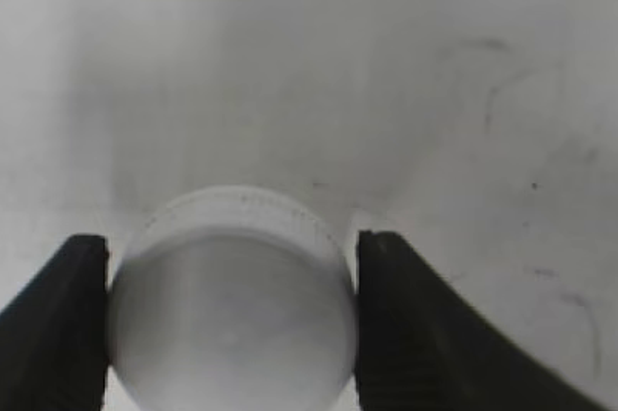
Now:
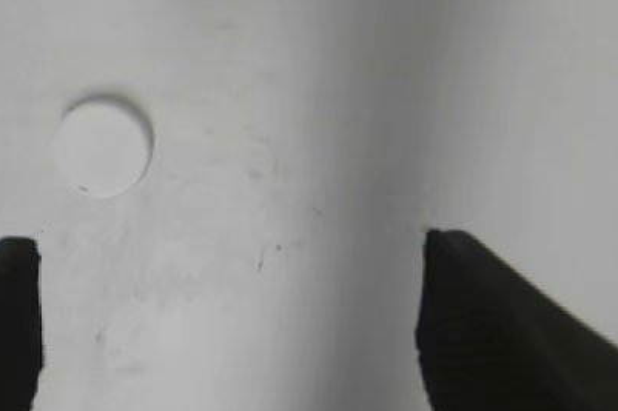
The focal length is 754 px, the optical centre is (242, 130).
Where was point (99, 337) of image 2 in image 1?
out of view
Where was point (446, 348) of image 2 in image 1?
on the gripper
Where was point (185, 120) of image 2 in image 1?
hidden
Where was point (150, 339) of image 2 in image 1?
out of view
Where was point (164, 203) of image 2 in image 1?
out of view
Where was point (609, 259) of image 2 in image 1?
out of view
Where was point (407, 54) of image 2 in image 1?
out of view
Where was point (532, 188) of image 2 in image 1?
out of view
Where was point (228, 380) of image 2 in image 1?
out of view
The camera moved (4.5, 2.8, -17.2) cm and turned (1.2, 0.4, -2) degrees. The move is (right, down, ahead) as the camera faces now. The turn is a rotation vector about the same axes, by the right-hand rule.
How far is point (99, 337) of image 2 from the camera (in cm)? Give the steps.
In image 1: out of view, so can't triangulate
Depth ≈ 32.3 cm
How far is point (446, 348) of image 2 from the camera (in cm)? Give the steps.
In image 1: it moves with the camera, so can't triangulate
Depth ≈ 11.0 cm
